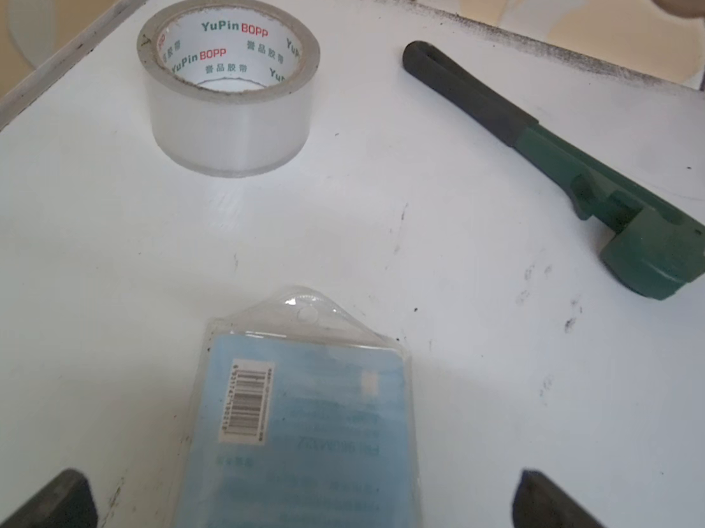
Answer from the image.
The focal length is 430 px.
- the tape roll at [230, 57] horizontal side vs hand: left
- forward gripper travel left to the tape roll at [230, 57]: 9.2 inches
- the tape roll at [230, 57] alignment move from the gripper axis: left: 1.8 inches, then up: 2.7 inches
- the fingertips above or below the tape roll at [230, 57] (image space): below
